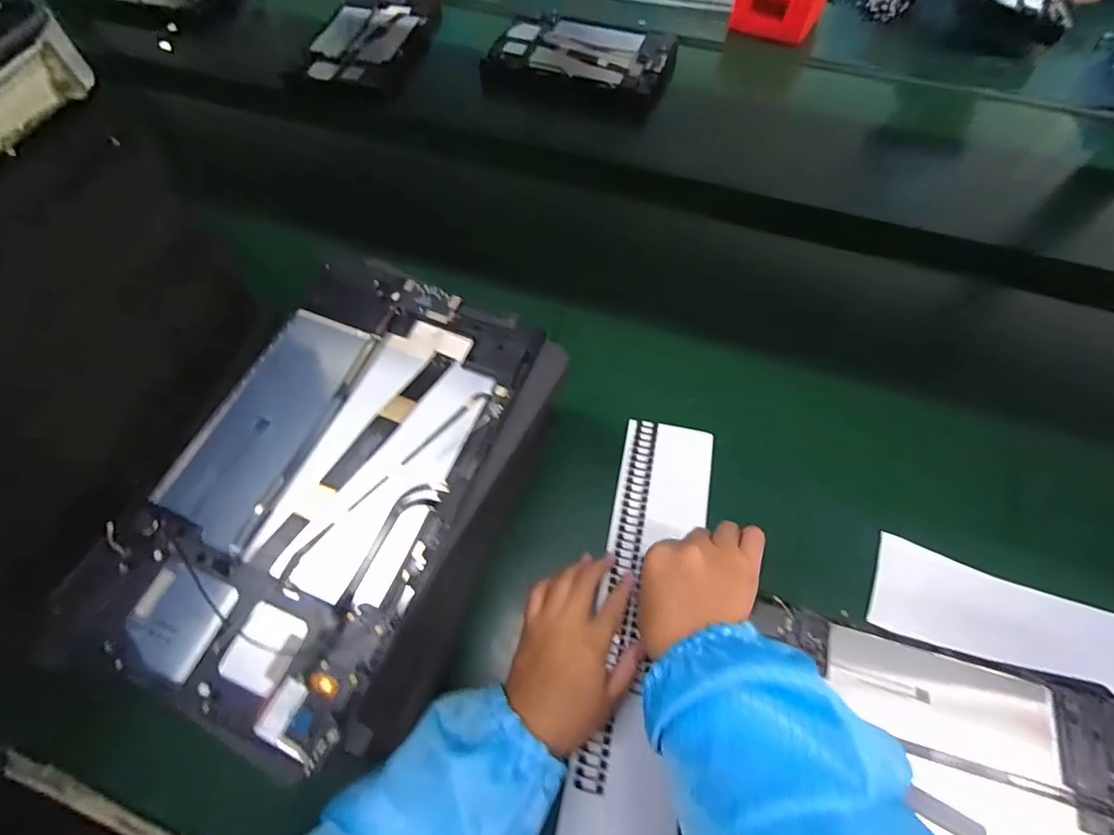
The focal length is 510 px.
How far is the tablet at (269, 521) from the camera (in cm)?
26.6
